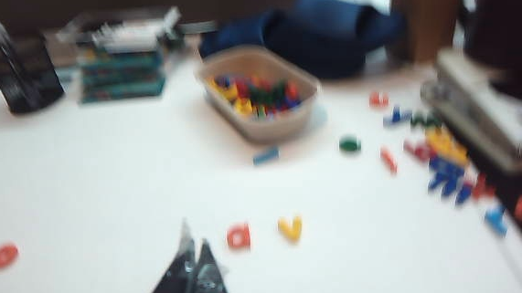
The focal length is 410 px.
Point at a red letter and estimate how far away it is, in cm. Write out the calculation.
Position in the image: (239, 236)
Edge pixels: (238, 224), (238, 250)
Apparent size = 250 - 224 = 26 px
Physical size: about 2.4 cm
Distance = focal length * physical size / apparent size = 410 * 2.4 / 26 = 37.8 cm
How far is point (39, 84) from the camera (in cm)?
63.4
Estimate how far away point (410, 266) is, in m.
0.335
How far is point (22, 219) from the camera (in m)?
0.440
